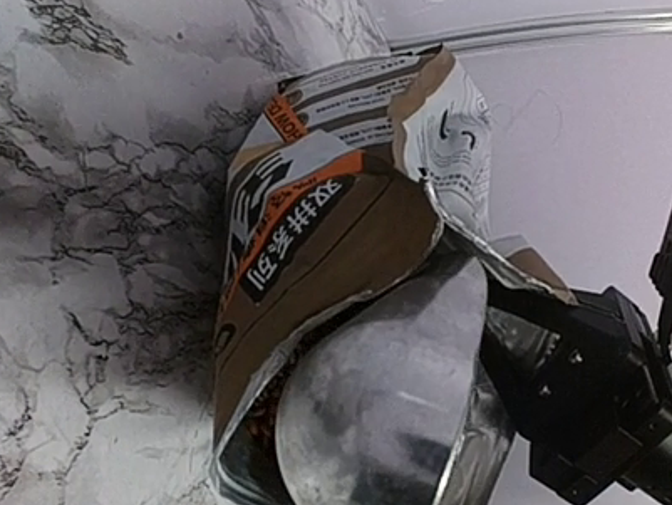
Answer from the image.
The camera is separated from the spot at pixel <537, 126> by 32.5 in.
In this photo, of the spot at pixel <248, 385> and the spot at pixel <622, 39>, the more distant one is the spot at pixel <622, 39>.
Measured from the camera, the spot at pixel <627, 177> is 30.0 in away.
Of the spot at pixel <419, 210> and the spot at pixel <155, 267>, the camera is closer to the spot at pixel <419, 210>.
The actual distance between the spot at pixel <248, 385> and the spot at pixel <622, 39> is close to 35.0 in.
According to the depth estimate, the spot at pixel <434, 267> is 6.1 in from the camera.
